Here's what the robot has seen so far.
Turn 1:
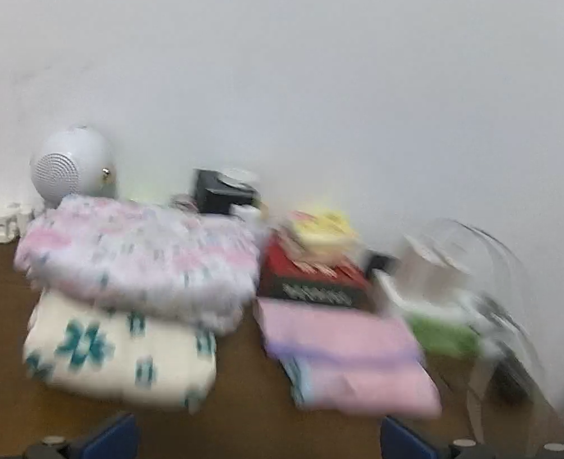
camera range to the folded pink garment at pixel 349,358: 33.9 cm
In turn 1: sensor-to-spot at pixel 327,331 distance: 37.1 cm
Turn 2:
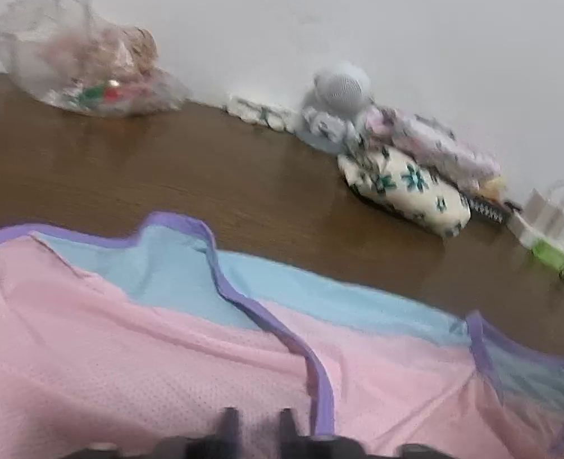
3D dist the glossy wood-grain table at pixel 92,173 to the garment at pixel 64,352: 20.0 cm
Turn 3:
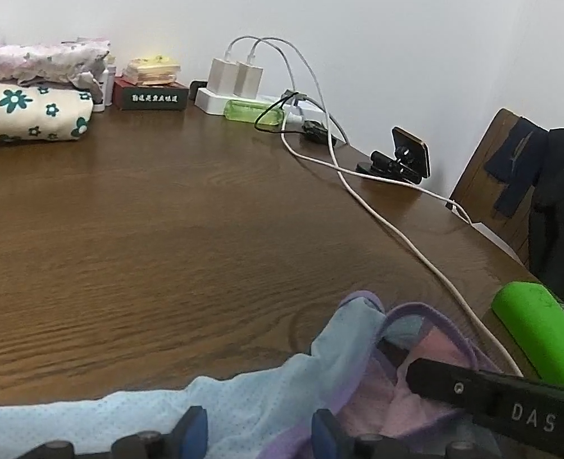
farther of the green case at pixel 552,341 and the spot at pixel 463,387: the green case at pixel 552,341
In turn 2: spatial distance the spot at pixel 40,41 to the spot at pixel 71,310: 38.4 cm
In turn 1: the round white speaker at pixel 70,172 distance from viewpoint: 35.5 cm
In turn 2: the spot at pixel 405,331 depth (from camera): 26.6 cm
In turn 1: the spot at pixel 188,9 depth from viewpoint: 37.9 cm
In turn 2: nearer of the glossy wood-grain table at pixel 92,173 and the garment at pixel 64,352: the garment
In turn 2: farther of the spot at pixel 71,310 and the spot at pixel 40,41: the spot at pixel 40,41
